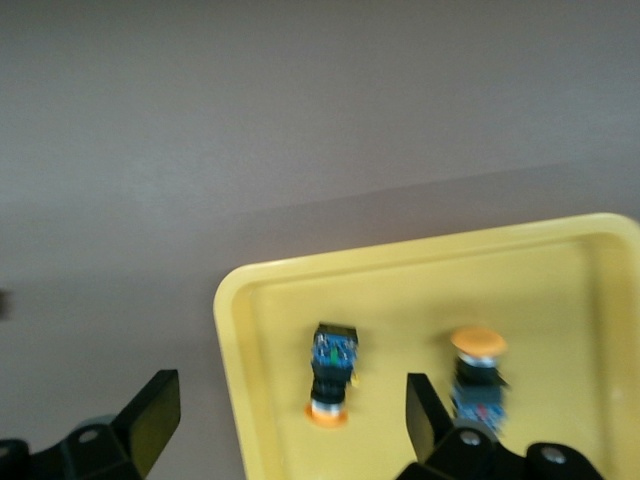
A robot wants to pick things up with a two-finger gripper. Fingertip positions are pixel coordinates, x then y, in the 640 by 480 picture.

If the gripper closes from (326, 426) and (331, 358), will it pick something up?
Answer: No

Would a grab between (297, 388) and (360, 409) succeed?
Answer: Yes

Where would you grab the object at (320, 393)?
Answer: [[300, 363], [363, 374]]

